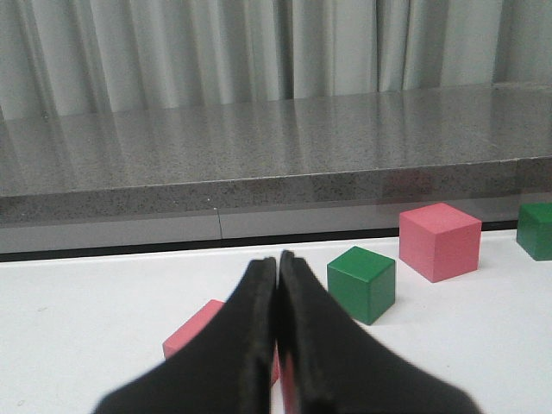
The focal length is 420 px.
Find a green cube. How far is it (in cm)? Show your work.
Location: (360, 275)
Opposite edges: (342, 254), (389, 306)
Size in pixels = √((389 − 342)² + (306 − 254)²) = 70 px
Actual size ≈ 6.7 cm
Distance = focal length × actual size ÷ size in pixels = 420 × 6.7 ÷ 70 = 40.2 cm
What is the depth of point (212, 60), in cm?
113.1
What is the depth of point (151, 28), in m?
1.08
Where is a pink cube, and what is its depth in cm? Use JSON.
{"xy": [440, 236], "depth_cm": 44.0}
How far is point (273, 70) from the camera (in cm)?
111.8
